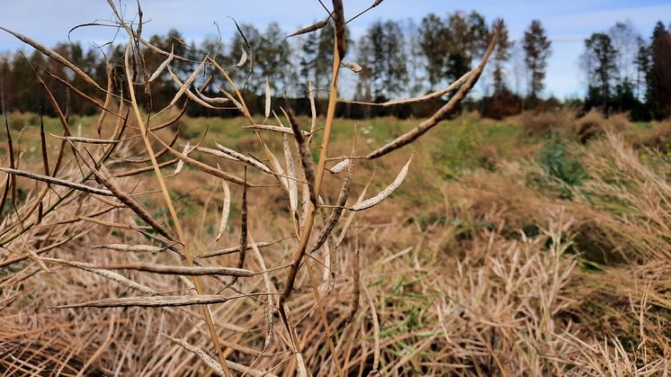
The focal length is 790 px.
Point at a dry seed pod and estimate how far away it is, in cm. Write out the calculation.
Pixel: (152, 301)
Edge pixels: (55, 307), (231, 298)
Size in the image = sqrt((231 - 55)**2 + (307 - 298)**2) = 176 px
Real size ~ 7.2 cm
Distance = focal length * real size / size in the image = 790 * 7.2 / 176 = 32.3 cm
